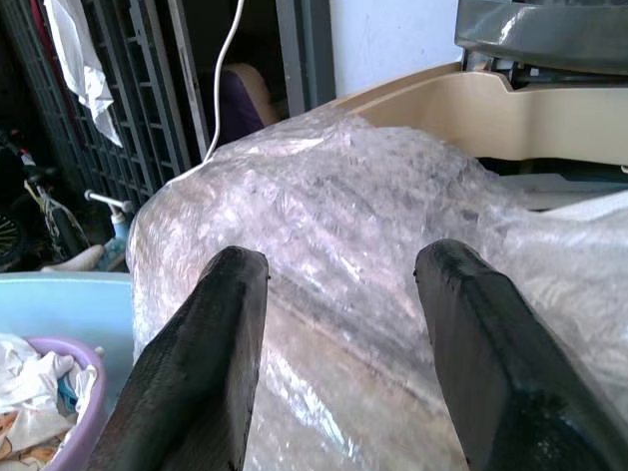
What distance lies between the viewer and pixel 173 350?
6.2 centimetres

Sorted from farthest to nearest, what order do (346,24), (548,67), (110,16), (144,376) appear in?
(110,16) > (346,24) > (548,67) > (144,376)

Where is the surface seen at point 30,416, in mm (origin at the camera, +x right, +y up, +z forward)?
(-312, -200, 451)

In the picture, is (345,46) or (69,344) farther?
(345,46)

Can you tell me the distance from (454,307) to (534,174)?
0.466 m

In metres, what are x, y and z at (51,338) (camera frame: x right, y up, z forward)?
(-0.350, -0.138, 0.542)

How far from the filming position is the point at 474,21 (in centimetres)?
42.4

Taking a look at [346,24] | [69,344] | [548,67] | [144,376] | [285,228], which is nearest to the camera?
[144,376]

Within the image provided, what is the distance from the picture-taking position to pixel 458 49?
58.2 centimetres

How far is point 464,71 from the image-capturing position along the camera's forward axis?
44.6 centimetres

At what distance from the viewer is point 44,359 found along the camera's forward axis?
0.514 meters

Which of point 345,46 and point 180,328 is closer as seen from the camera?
point 180,328

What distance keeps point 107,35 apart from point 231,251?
5.002ft

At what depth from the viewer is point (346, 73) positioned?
731mm

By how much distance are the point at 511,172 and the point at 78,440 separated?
55.4 cm

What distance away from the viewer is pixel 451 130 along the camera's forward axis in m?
0.453

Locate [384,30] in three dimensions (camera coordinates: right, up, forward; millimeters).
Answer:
(115, 333, 652)

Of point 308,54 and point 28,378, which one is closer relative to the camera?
point 28,378

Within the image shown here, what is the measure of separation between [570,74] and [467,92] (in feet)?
0.310

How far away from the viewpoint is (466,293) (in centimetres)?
7.3

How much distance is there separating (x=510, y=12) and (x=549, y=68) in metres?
0.068

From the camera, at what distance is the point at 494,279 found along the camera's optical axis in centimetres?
7.4

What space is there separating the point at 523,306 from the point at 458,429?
0.090 ft
